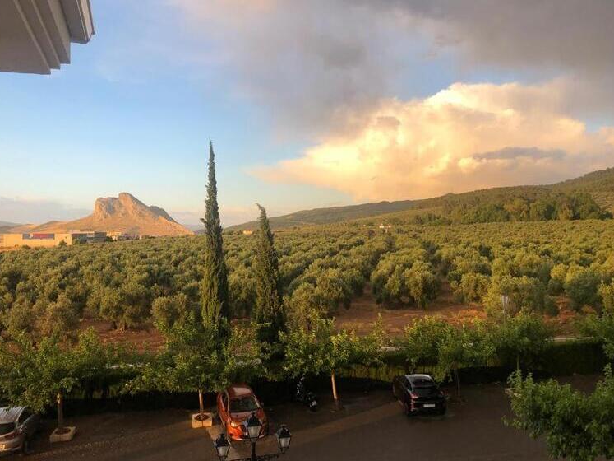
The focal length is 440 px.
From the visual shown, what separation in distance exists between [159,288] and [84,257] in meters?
16.5

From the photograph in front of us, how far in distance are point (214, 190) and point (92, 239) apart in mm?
62589

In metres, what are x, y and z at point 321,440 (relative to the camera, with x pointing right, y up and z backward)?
(0.42, -6.02, -12.64)

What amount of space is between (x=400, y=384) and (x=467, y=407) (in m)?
2.36

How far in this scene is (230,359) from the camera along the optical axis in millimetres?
13354

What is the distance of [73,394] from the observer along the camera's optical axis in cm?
1456

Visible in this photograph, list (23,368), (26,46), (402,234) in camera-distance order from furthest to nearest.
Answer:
(402,234) > (23,368) > (26,46)

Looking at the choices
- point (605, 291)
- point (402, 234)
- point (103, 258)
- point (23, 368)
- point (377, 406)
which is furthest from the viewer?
point (402, 234)

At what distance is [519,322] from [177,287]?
835 inches

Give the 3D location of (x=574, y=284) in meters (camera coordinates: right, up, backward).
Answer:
(15.94, -3.21, -26.45)

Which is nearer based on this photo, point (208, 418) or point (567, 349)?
point (208, 418)

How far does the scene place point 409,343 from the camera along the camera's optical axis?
620 inches

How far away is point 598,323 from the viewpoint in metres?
16.3

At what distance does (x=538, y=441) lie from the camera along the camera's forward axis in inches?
480

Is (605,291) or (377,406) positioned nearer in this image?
(377,406)

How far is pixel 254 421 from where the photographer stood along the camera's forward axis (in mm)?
6587

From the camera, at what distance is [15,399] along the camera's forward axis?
39.7ft

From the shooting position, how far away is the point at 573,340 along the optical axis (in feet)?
60.7

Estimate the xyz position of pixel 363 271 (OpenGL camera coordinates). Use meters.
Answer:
(4.73, -3.41, -36.82)

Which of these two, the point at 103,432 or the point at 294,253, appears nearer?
the point at 103,432

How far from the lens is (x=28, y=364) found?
12691 mm

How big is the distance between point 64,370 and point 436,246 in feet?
136

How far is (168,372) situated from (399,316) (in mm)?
19259
